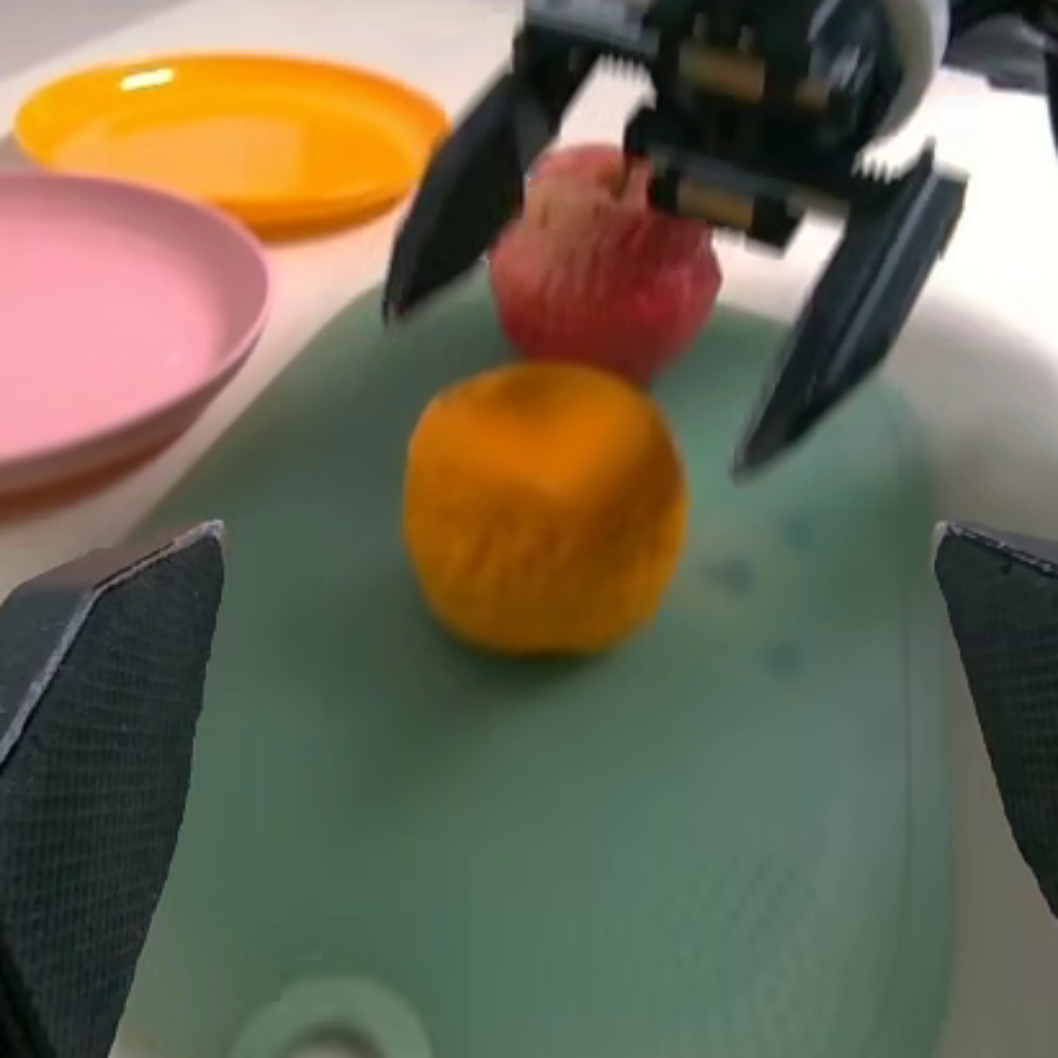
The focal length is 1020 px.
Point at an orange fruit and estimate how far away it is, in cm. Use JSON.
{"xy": [541, 505], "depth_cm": 21.1}
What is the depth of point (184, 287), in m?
0.362
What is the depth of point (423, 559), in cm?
22.6
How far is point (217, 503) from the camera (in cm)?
27.9
